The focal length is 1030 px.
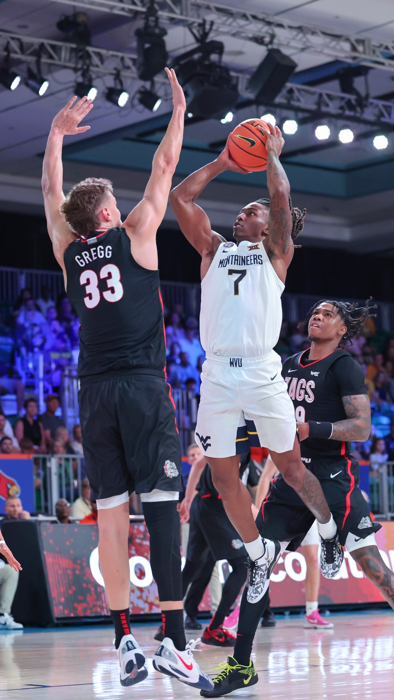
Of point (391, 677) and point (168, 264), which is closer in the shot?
point (391, 677)

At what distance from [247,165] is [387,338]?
68.0 feet

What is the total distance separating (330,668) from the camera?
258 inches

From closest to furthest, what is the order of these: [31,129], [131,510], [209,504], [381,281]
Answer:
[209,504], [131,510], [31,129], [381,281]

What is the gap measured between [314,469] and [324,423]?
352 millimetres

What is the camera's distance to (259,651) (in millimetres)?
7892

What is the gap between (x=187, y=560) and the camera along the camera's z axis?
9.38m

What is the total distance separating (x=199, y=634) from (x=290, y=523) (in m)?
4.32

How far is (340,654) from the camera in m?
7.53

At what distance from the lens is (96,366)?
5.03 metres

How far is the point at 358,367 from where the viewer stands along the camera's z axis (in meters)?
5.84

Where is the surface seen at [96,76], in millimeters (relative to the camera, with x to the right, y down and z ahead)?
(-1484, -4045, 15353)

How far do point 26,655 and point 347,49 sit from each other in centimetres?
1065

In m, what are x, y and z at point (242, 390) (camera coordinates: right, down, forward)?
(0.23, 0.20, 5.19)

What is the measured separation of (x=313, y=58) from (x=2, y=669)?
11.7 meters

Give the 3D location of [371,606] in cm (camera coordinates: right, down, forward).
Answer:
(227, 334, 1340)

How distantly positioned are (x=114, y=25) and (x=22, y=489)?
6.69 metres

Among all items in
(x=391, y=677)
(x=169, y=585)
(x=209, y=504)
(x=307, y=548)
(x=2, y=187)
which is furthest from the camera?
(x=2, y=187)

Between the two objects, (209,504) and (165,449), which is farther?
(209,504)

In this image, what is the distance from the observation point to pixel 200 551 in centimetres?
939

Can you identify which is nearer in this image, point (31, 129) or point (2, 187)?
point (31, 129)

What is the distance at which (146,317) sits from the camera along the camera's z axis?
5.02 m

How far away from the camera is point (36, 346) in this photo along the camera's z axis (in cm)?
1926
